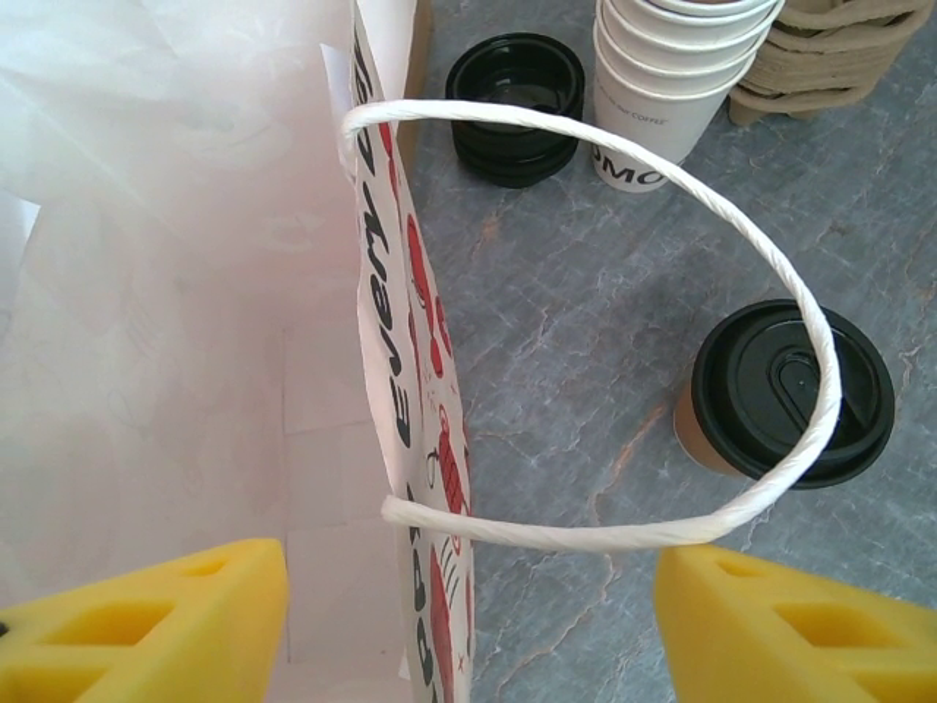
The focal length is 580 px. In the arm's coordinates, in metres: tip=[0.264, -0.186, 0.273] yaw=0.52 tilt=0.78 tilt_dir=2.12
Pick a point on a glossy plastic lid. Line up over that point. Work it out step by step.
Glossy plastic lid: at (756, 374)
Where the gripper would land: (488, 551)
Offset right in the image ≈ 0.124 m
Offset up in the image ≈ 0.076 m
Image right, in the arm's axes = (cos(yaw), sin(yaw)) = (cos(0.52), sin(0.52)) = (0.868, 0.497)
Image up, in the arm's axes = (-sin(yaw), cos(yaw)) = (-0.497, 0.868)
Move = offset right × image right + offset up × image up = 0.124 × (0.868, 0.497) + 0.076 × (-0.497, 0.868) = (0.070, 0.128) m
Goal = tip + move = (0.264, -0.186) + (0.070, 0.128) = (0.334, -0.058) m
Distance to move = √(0.070² + 0.128²) = 0.146 m
Lined up before moving (within 0.02 m)? 0.146 ≥ 0.02, so no
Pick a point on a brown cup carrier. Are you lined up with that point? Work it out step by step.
Brown cup carrier: at (827, 50)
Where the gripper would land: (488, 551)
Offset right in the image ≈ 0.197 m
Offset up in the image ≈ 0.265 m
Image right, in the arm's axes = (cos(yaw), sin(yaw)) = (cos(0.52), sin(0.52)) = (0.868, 0.497)
Image up, in the arm's axes = (-sin(yaw), cos(yaw)) = (-0.497, 0.868)
Move = offset right × image right + offset up × image up = 0.197 × (0.868, 0.497) + 0.265 × (-0.497, 0.868) = (0.039, 0.328) m
Goal = tip + move = (0.264, -0.186) + (0.039, 0.328) = (0.303, 0.142) m
Distance to move = √(0.039² + 0.328²) = 0.330 m
Lined up (within 0.02 m)? 0.330 ≥ 0.02, so no
